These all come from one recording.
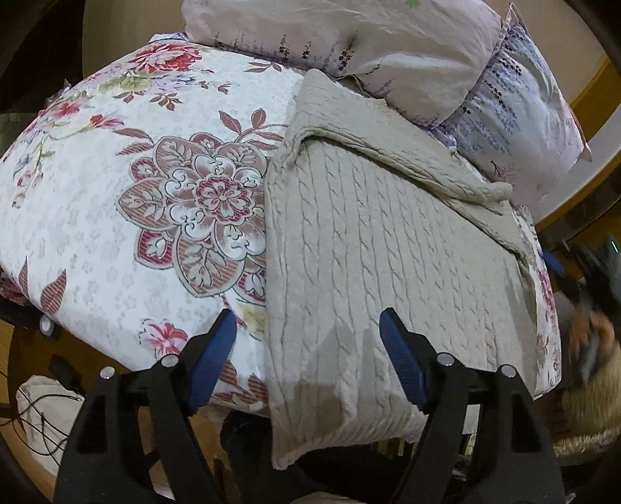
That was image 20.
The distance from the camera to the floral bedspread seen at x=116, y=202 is 11.0 centimetres.
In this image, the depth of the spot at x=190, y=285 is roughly 11.3 centimetres.
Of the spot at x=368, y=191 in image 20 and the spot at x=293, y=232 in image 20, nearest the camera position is the spot at x=293, y=232 in image 20.
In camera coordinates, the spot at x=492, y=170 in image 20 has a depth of 42.5 centimetres.
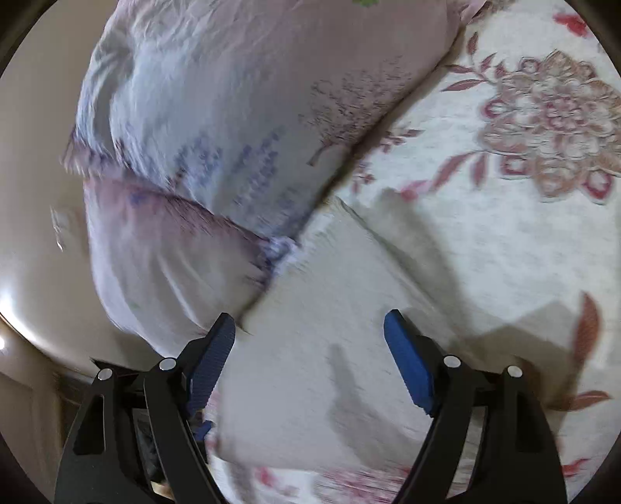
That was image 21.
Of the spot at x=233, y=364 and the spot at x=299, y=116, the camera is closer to the spot at x=299, y=116.
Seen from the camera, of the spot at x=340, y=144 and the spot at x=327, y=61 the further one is the spot at x=340, y=144.
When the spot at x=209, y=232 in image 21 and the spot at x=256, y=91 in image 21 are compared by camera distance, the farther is the spot at x=209, y=232 in image 21.
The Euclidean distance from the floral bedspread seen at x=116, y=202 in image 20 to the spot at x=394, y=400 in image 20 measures 21.1 centimetres.
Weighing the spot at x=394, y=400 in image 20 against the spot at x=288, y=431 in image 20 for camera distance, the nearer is the spot at x=288, y=431 in image 20.
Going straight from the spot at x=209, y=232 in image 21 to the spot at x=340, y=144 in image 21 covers 19.6 centimetres.
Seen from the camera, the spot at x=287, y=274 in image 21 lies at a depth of 28.6 centimetres.
